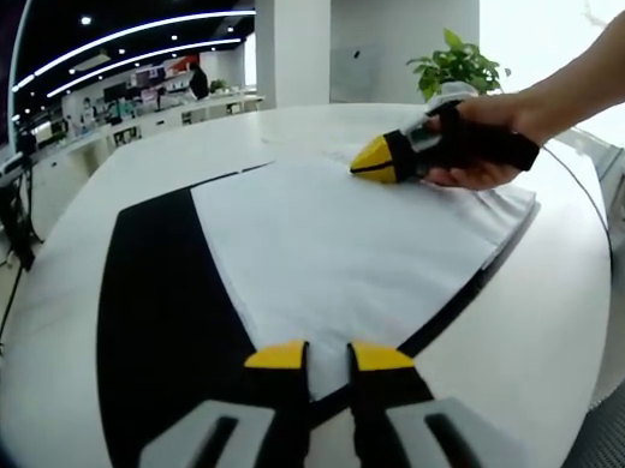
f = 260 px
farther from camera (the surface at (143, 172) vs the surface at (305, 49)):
the surface at (305, 49)
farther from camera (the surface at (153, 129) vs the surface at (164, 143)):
the surface at (153, 129)
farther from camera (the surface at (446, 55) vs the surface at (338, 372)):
the surface at (446, 55)
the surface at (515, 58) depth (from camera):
1324 mm
